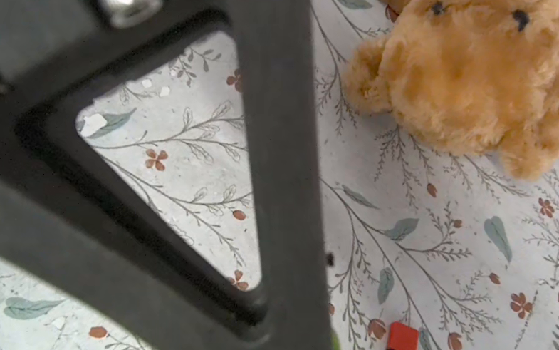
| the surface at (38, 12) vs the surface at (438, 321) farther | The surface at (438, 321) |
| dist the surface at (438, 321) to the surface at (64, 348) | 0.216 m |
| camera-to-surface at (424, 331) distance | 0.289 m |
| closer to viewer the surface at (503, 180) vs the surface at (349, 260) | The surface at (349, 260) |
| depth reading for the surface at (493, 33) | 0.278 m |
